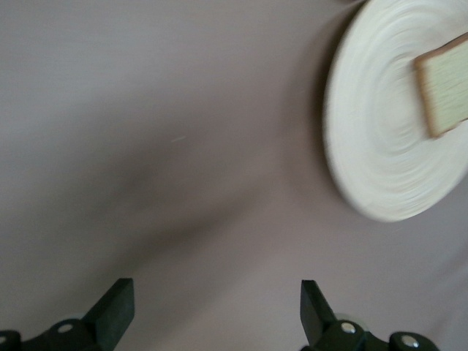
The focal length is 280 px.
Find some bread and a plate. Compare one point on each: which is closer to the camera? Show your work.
Bread: pixel (442, 67), depth ~ 35.0 cm
Plate: pixel (392, 171), depth ~ 39.4 cm
Comparison: 35.0 < 39.4
Closer: bread
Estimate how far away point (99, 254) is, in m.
0.27
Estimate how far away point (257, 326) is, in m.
0.38
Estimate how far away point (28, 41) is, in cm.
21.1
